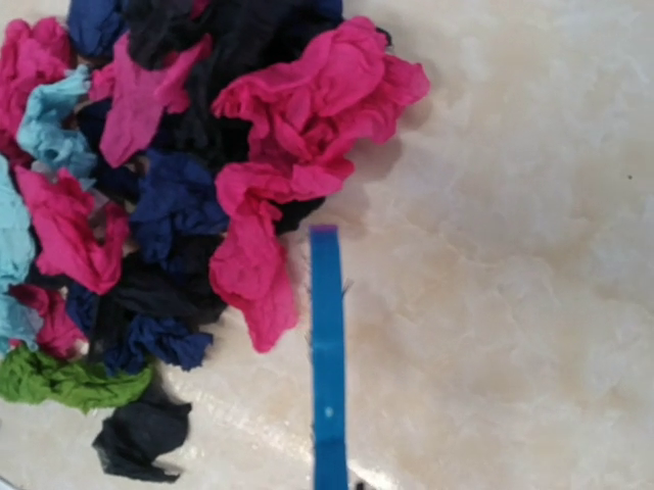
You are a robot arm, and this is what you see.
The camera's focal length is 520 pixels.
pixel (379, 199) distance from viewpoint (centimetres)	26.1
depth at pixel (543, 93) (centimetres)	25.5
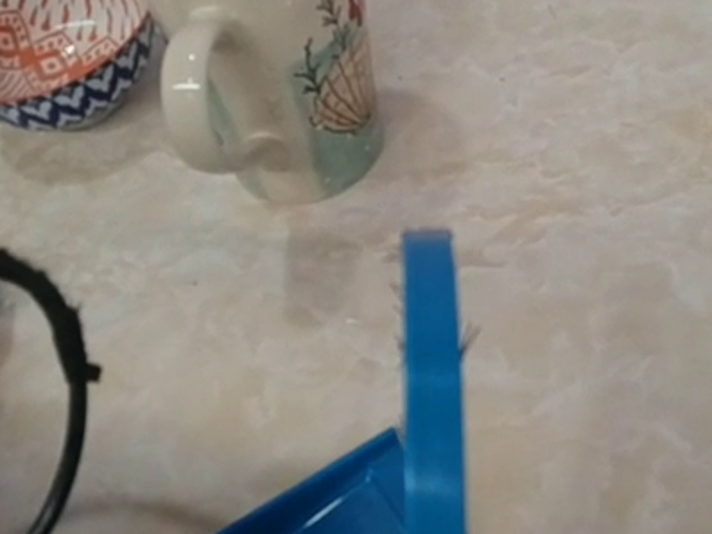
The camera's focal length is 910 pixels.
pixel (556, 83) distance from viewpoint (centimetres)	44.9
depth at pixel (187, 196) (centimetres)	44.5
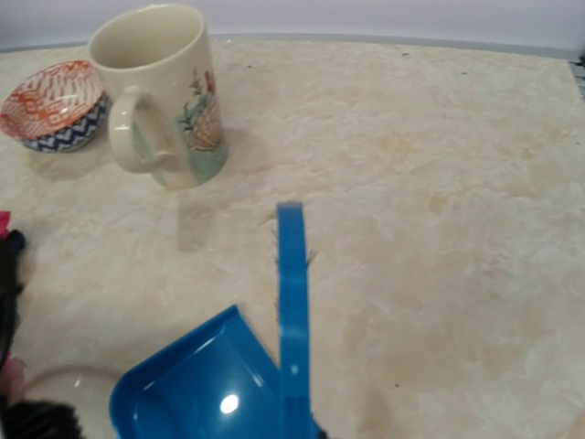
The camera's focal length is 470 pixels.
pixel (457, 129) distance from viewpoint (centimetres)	43.7
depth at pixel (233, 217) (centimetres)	39.2
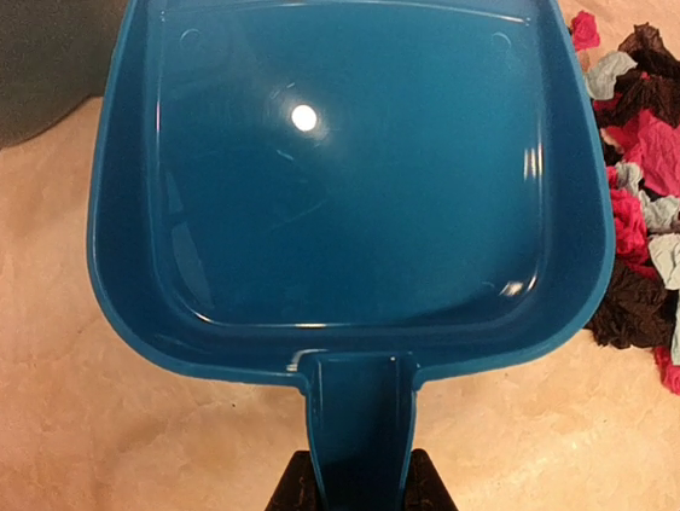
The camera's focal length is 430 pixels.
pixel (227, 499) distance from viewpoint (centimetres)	19.5
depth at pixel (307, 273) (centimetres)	10.1
